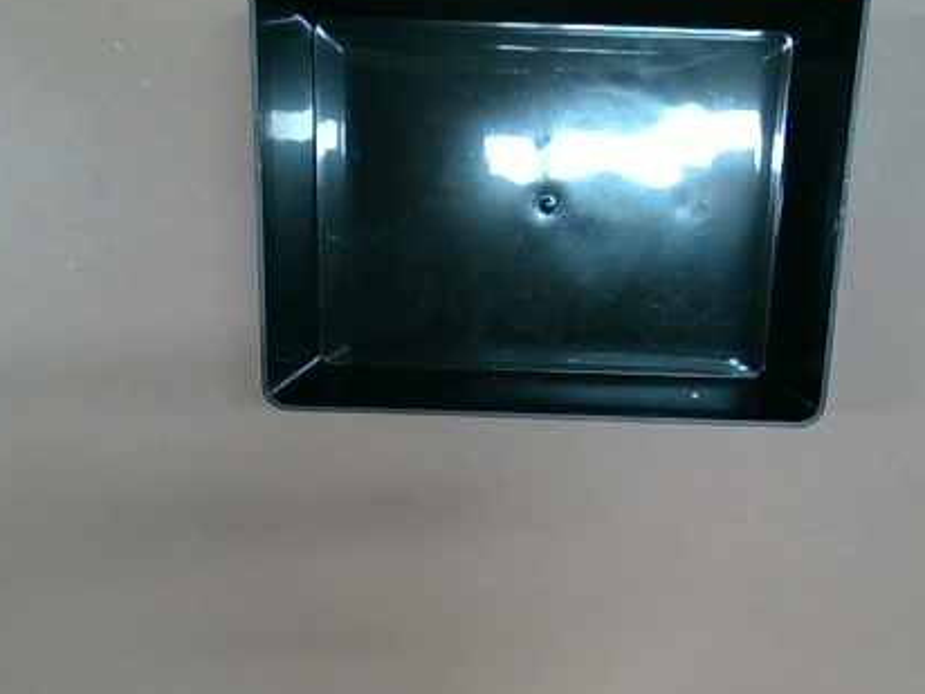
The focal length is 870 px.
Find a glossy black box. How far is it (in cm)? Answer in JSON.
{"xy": [551, 180], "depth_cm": 56.6}
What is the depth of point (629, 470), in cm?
60.8
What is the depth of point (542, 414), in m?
0.50
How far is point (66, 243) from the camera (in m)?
0.58
